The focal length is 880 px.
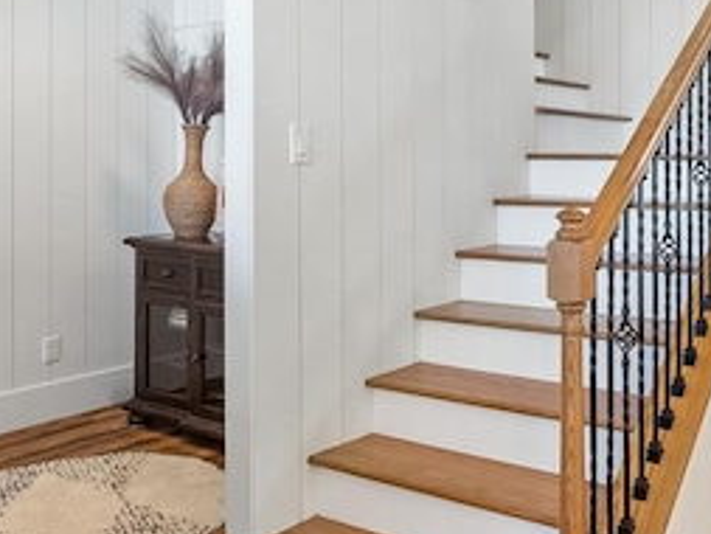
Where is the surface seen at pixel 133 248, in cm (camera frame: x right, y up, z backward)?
(-106, 9, -469)

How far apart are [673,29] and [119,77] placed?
2.85m

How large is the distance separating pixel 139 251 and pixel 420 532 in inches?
95.1

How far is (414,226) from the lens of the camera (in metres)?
3.00

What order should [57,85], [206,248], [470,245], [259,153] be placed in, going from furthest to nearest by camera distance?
[57,85] → [206,248] → [470,245] → [259,153]

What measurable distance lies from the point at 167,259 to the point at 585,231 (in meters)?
2.83

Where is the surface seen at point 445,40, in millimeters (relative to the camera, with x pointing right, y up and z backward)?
(325, 795, -3082)

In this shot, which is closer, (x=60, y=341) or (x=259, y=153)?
(x=259, y=153)

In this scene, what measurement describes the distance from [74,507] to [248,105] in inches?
69.1

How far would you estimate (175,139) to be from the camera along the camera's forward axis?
203 inches

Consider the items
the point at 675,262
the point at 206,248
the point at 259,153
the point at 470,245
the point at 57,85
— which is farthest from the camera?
the point at 57,85

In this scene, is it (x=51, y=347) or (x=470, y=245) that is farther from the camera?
(x=51, y=347)

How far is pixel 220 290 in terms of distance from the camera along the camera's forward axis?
12.9 feet

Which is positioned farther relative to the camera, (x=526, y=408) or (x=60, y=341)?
(x=60, y=341)

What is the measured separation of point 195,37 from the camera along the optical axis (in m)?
5.03

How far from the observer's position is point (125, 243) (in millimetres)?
4536

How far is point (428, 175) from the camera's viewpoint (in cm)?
305

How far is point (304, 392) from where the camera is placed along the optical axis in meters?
2.64

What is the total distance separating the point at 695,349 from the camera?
7.15 feet

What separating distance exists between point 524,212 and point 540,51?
1.59 m

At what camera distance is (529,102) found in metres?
3.52

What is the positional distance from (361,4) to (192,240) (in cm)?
175

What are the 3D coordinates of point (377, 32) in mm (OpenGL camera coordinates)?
(83, 744, -2822)
